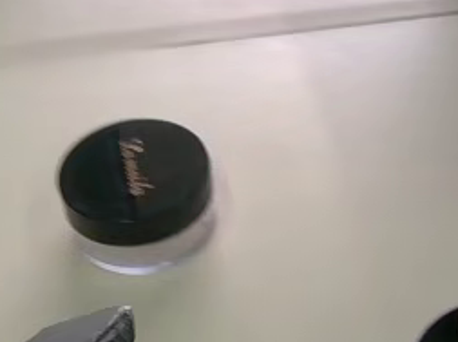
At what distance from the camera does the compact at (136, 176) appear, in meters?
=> The camera is 0.232 m from the compact at (136, 176).
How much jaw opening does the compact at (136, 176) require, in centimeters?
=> I'd say 4.8 cm.
